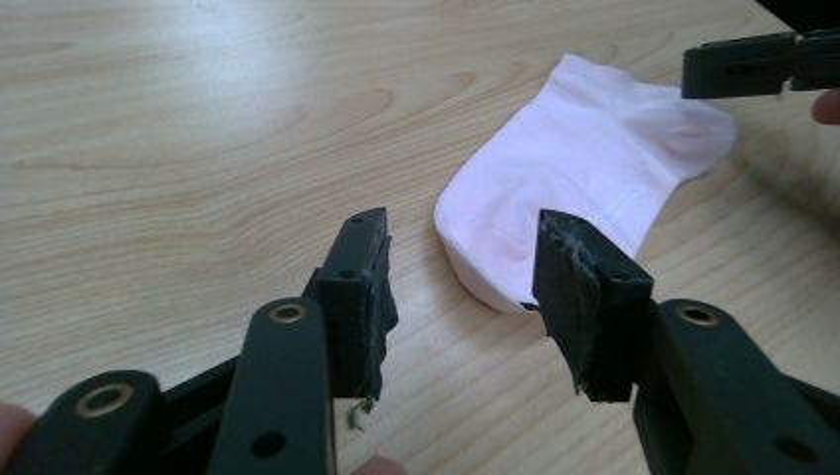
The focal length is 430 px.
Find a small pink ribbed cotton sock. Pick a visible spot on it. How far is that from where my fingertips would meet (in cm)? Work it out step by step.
Where the fingertips would meet: at (458, 245), depth ≈ 11.2 cm
Small pink ribbed cotton sock: at (591, 157), depth ≈ 20.7 cm
Forward = object depth - fingertip depth = 20.7 - 11.2 = 9.5 cm
Right of the fingertips ≈ 7.3 cm
Down from the fingertips ≈ -4.1 cm
Straight-line distance = √(forward² + right² + down²) = √(9.5² + 7.3² + (-4.1)²) = 12.7 cm
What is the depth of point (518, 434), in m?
0.134
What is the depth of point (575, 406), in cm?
14.3
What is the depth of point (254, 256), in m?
0.143
